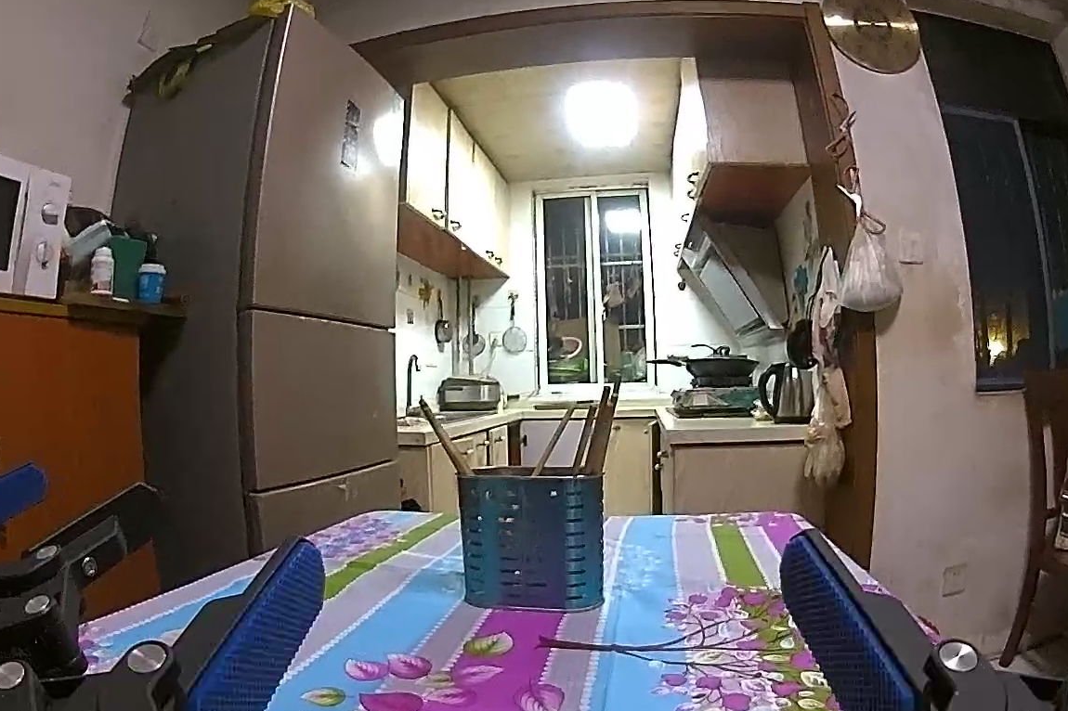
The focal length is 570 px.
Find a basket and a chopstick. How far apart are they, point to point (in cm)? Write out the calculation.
Basket: at (533, 535), depth ≈ 54.7 cm
Chopstick: at (456, 456), depth ≈ 57.2 cm
Gap across the image ≈ 10.8 cm
Depth gap = 57.2 − 54.7 = 2.5 cm
Straight-line distance = √(gap across the image² + depth gap²) = √(10.8² + 2.5²) = 11.1 cm
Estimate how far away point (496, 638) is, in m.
0.47
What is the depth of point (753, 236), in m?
2.33
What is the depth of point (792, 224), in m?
2.10
